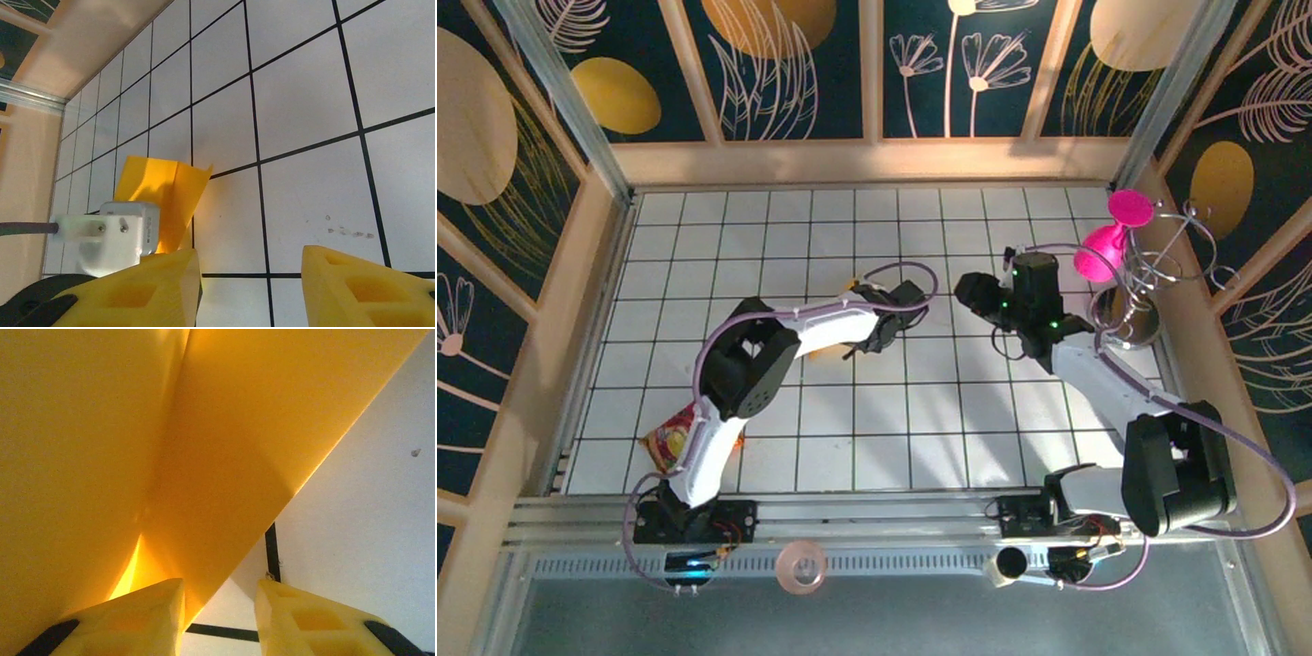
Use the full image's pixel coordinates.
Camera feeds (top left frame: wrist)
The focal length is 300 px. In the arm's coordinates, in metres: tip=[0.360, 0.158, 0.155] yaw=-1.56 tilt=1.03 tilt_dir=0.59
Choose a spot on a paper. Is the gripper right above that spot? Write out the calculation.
Paper: pixel (163, 187)
Where the gripper would land: (396, 258)
Error right in the picture: about -0.214 m
Error up in the picture: about 0.075 m
Picture right, in the arm's axes = (cos(yaw), sin(yaw)) = (cos(-1.56), sin(-1.56)) = (0.011, -1.000)
Picture up, in the arm's axes = (-sin(yaw), cos(yaw)) = (1.000, 0.011)
Move = error right * picture right + error up * picture up = -0.214 * (0.011, -1.000) + 0.075 * (1.000, 0.011) = (0.073, 0.215) m
Goal = tip + move = (0.360, 0.158) + (0.073, 0.215) = (0.433, 0.373) m
Length of the move = sqrt(0.073^2 + 0.215^2) = 0.227 m
Lined up (within 0.02 m)? 0.227 >= 0.02, so no
